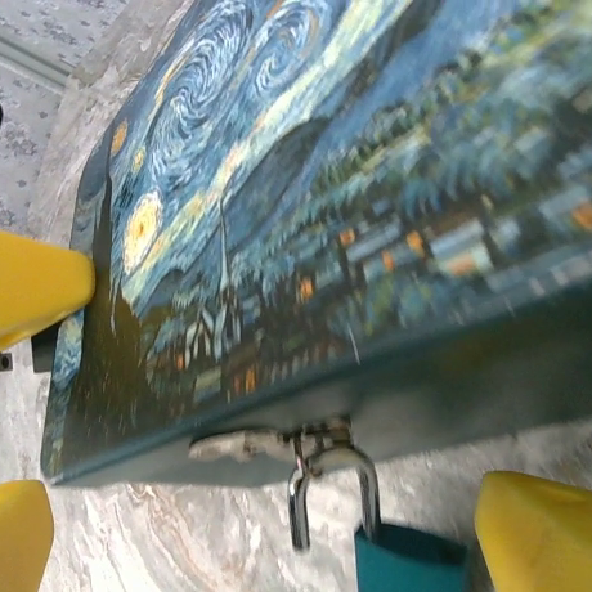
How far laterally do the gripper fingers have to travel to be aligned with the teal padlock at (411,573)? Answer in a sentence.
The side offset from the fingertips to the teal padlock at (411,573) works out to 0.032 meters right.
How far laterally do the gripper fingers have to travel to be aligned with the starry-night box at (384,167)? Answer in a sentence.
The side offset from the fingertips to the starry-night box at (384,167) works out to 0.017 meters right.
